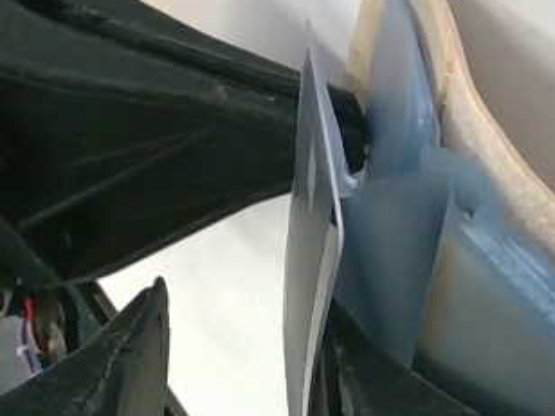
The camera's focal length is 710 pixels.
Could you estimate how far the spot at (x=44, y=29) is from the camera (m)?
~0.139 m
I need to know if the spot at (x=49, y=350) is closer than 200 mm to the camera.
no
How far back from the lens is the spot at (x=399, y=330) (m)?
~0.125 m
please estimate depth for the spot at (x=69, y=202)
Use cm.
~16.0 cm
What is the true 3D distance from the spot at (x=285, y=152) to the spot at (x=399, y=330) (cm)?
~5.4 cm
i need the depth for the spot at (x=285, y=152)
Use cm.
~16.1 cm
